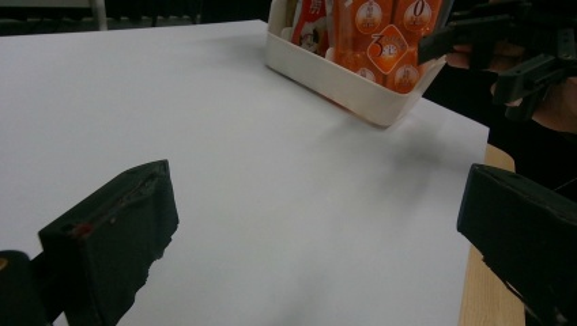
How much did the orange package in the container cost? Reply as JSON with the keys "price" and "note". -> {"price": null, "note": "The photo doesn't show what the package cost, so I can't tell."}
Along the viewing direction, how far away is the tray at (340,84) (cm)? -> 37.7 cm, roughly.
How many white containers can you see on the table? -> Just one.
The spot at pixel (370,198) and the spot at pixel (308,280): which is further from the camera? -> Probably the spot at pixel (370,198).
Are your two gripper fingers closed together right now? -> No, they're apart.
